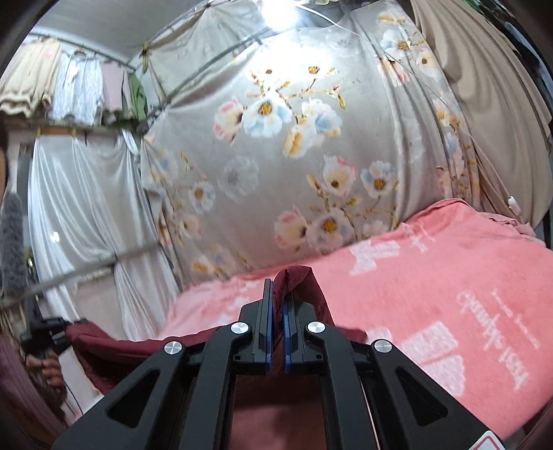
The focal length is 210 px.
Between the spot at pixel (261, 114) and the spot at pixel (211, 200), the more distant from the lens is the spot at pixel (211, 200).
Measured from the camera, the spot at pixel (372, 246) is 87.0 cm away.
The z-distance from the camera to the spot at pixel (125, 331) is 70.6 cm.
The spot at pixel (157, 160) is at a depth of 103.3 cm.
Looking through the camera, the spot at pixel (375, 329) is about 41.5 cm away.
